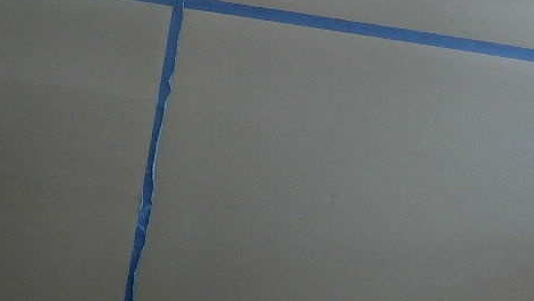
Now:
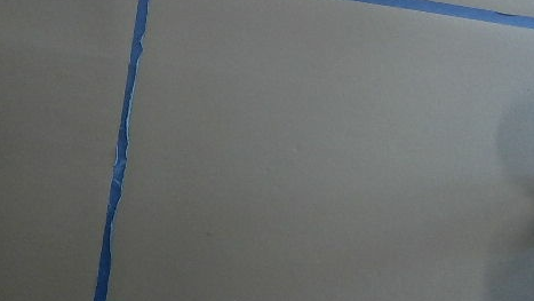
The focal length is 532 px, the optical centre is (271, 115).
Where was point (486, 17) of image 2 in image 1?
out of view
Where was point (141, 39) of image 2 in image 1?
[169, 79]
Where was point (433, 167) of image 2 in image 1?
[479, 220]
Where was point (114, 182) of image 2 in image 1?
[139, 228]
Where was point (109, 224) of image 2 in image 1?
[132, 272]
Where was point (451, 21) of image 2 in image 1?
[499, 62]
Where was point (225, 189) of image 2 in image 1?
[254, 238]
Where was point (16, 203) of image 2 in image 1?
[39, 247]
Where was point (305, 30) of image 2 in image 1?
[341, 71]
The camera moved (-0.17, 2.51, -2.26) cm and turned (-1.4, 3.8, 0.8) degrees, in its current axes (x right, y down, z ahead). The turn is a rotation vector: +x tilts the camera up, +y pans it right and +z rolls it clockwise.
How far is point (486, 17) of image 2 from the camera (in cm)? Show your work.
In image 1: out of view, so can't triangulate
Depth ≈ 45.5 cm
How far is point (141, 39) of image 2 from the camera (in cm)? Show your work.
In image 1: (169, 79)
Lens distortion: small
Without the rotation = (169, 79) rotated by (1.4, -3.8, -0.8) degrees = (131, 67)
Shift in y = 67 − 39 = 28 px
Pixels from centre = 67 − 115 = -48 px
Depth = (focal length × move down − pixels from centre × move ahead) / shift = (532 × 2.51 − (-48) × (-2.26)) / 28 = (1335.32 − 108.48) / 28 = 1226.84 / 28 = 43.8 cm
